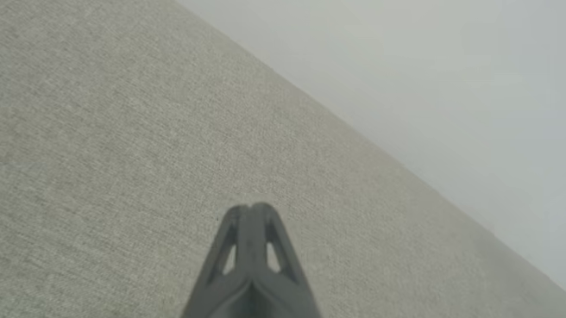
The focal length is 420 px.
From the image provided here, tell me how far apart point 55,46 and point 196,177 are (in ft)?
0.377

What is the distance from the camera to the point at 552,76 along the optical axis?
60.3 cm

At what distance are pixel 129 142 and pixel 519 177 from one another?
0.673 meters

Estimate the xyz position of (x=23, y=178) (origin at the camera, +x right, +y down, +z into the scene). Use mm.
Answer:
(-116, 9, 186)

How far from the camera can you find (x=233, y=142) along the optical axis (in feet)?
0.986

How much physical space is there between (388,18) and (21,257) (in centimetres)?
52.5

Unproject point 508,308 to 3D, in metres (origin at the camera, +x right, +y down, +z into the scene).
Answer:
(0.221, 0.147, 0.412)

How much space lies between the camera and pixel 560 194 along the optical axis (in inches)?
28.53

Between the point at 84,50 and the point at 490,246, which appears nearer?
the point at 84,50

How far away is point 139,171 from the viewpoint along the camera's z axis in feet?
0.753

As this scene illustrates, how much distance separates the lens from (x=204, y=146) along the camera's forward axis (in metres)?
0.278

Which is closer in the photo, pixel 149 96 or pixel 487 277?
pixel 149 96

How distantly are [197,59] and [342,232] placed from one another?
0.182m

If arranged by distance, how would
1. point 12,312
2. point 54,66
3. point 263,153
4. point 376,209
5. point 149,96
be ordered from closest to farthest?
1. point 12,312
2. point 54,66
3. point 149,96
4. point 263,153
5. point 376,209

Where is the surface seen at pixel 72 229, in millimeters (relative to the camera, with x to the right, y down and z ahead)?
(-94, 31, 185)

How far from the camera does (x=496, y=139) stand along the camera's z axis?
0.669m

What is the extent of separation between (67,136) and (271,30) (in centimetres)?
42.5

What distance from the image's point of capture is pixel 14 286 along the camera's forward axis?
0.156m

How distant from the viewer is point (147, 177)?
0.230 m

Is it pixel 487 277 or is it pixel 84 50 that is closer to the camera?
pixel 84 50

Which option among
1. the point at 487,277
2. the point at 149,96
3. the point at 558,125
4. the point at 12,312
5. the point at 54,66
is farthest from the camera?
the point at 558,125

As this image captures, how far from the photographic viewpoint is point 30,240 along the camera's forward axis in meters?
0.170

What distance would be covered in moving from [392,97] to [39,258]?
556 mm
